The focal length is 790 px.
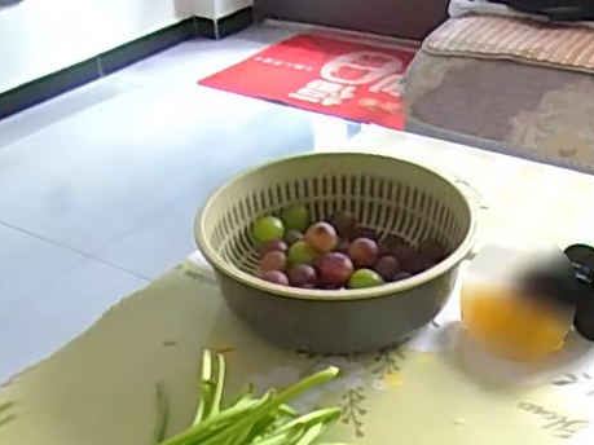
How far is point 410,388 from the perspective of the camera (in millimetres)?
580

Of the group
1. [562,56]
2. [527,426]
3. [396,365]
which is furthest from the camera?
[562,56]

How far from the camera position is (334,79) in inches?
101.82

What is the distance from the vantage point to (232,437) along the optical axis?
47.7 cm

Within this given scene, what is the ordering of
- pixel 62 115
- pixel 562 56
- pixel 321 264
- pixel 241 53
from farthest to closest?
pixel 241 53
pixel 62 115
pixel 562 56
pixel 321 264

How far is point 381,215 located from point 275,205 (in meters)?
0.10

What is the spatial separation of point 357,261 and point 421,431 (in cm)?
16.6

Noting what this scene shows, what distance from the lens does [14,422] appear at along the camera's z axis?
21.74 inches

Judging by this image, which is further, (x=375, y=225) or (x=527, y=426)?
(x=375, y=225)

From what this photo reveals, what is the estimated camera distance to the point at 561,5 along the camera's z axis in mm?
1532

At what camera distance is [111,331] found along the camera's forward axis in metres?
0.64

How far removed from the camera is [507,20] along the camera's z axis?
58.43 inches

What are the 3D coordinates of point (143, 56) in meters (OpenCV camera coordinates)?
(-0.524, -0.566, 2.700)

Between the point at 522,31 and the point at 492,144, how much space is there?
0.842 ft

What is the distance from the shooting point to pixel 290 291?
0.60m

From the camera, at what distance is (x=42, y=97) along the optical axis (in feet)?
7.94

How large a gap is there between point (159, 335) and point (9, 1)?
2.09 metres

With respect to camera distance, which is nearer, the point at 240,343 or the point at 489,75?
the point at 240,343

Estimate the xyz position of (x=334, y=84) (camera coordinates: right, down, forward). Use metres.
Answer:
(0.121, -0.442, 2.536)

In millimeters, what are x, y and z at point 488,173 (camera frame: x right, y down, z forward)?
(210, -53, 862)

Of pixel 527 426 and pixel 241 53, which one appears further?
pixel 241 53

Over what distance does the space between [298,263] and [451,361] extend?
0.16 metres

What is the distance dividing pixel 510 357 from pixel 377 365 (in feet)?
0.33
